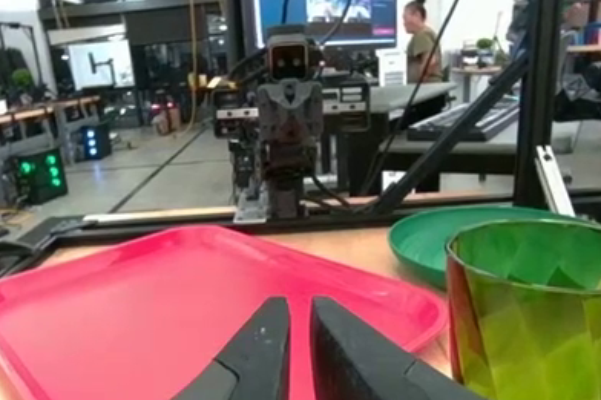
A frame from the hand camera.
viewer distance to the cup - 193 mm.
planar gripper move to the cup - 116 mm to the right, 51 mm down.
